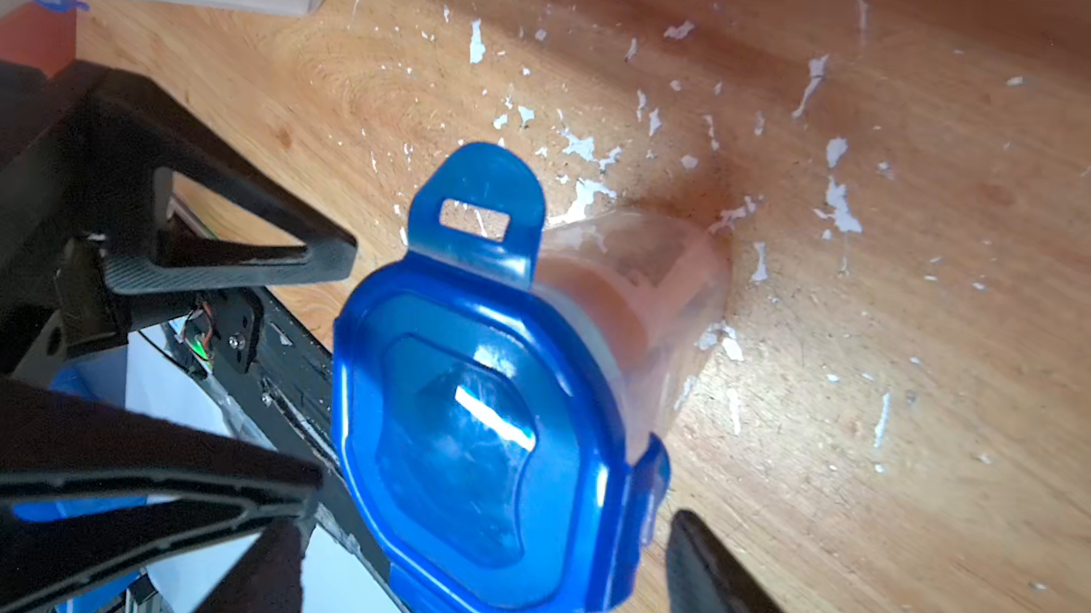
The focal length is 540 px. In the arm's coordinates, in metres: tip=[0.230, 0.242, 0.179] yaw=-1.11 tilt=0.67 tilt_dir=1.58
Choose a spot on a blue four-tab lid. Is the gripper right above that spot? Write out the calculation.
Blue four-tab lid: at (505, 503)
Where the gripper would land: (561, 468)
Gap right in the picture ~ -0.013 m
Gap up in the picture ~ -0.013 m
Picture right, in the arm's axes = (cos(yaw), sin(yaw)) = (cos(-1.11), sin(-1.11)) = (0.445, -0.896)
Picture up, in the arm's axes = (-sin(yaw), cos(yaw)) = (0.896, 0.445)
Move = gap right * picture right + gap up * picture up = -0.013 * (0.445, -0.896) + (-0.013) * (0.896, 0.445) = (-0.017, 0.006) m
Target = tip + move = (0.230, 0.242) + (-0.017, 0.006) = (0.213, 0.248) m
Distance to move = sqrt((-0.017)**2 + 0.006**2) = 0.018 m
Lined up (within 0.02 m)? 0.018 < 0.02, so yes
